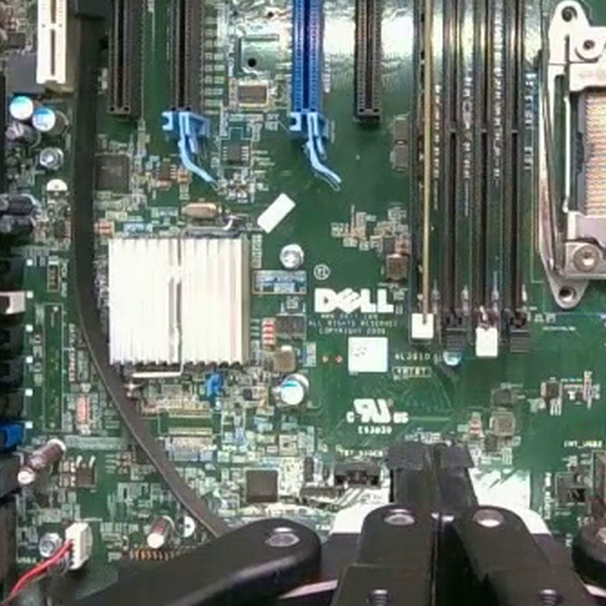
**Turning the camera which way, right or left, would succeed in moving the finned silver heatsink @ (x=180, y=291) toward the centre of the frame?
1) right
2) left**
2) left

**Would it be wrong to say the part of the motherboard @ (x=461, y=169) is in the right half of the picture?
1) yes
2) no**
2) no

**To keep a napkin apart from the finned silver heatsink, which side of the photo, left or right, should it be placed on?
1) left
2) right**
2) right

